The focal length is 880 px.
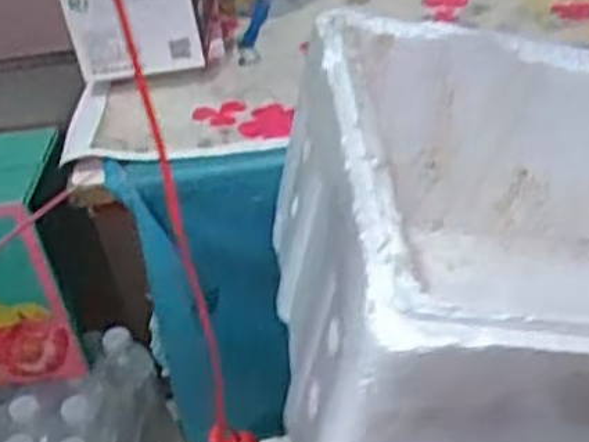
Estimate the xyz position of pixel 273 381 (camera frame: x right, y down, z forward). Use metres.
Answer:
(-0.019, 0.156, 0.857)

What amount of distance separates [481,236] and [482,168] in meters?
0.075

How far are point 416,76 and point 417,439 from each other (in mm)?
323

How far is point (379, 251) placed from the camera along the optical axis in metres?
0.451

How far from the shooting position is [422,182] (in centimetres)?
75.7

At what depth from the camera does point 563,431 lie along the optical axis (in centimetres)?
46.6

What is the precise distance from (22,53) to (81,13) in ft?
0.484

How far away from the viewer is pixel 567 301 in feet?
2.667

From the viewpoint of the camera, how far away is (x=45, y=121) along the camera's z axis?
3.319ft

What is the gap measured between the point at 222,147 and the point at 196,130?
40mm

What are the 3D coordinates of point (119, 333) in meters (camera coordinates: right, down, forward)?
(-0.202, 0.132, 1.060)

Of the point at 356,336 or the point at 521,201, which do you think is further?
the point at 521,201

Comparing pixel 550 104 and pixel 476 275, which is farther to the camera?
pixel 476 275

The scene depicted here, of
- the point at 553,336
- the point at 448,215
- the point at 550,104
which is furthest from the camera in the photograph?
the point at 448,215

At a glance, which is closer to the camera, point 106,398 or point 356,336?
point 356,336

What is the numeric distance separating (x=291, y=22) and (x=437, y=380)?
1.979ft

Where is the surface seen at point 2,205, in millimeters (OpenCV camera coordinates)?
(-277, -14, 882)

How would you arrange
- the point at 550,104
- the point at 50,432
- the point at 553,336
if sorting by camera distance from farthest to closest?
the point at 50,432 > the point at 550,104 > the point at 553,336

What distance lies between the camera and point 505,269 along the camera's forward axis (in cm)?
79.9

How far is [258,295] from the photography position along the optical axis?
0.824 m

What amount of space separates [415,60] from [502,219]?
0.615 feet

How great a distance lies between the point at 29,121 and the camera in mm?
1015

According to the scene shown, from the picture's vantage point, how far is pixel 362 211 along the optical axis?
1.567ft
